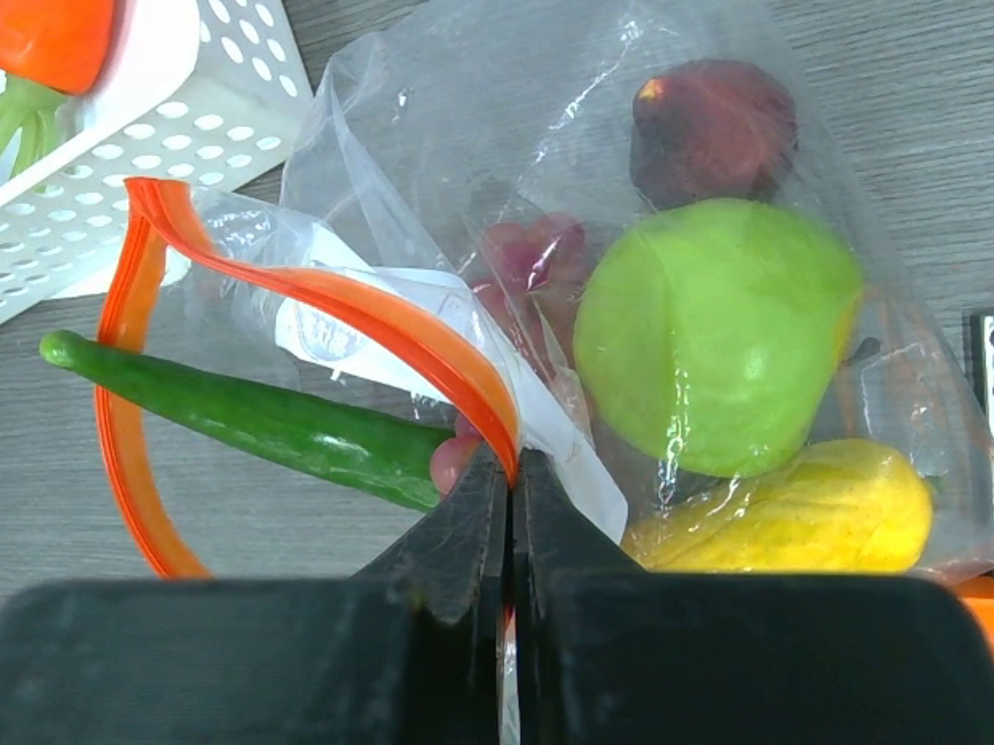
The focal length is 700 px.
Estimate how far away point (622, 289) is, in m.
0.193
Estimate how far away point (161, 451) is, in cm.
32.1
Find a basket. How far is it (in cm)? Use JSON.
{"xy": [191, 113], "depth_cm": 22.2}
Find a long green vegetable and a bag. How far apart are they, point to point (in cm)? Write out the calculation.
Long green vegetable: pixel (305, 445), depth ≈ 16.1 cm
Bag: pixel (569, 249), depth ≈ 24.1 cm
Gap across the image ≈ 9.0 cm
Depth gap = 24.1 − 16.1 = 8.0 cm
Distance = √(gap across the image² + depth gap²) = √(9.0² + 8.0²) = 12.0 cm
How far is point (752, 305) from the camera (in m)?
0.181
